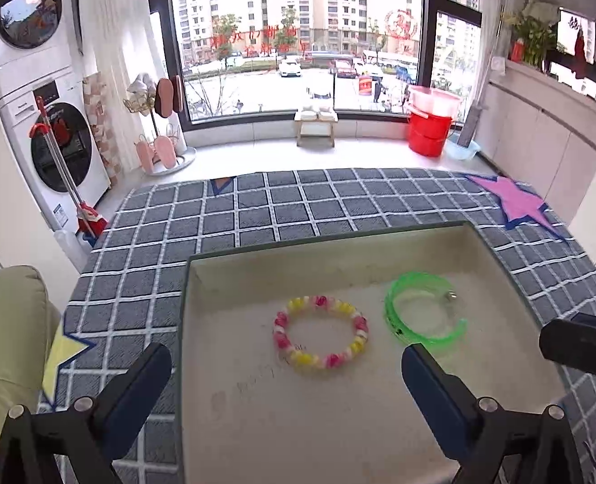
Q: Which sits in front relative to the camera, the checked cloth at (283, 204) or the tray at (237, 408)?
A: the tray
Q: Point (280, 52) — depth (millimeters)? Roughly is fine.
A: 1546 mm
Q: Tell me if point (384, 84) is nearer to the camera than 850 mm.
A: no
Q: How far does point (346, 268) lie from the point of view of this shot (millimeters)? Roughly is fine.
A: 252 mm
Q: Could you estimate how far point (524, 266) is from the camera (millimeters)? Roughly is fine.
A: 261 mm
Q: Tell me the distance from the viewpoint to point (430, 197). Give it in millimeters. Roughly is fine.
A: 358 mm
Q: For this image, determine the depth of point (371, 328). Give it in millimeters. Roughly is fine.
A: 208 mm
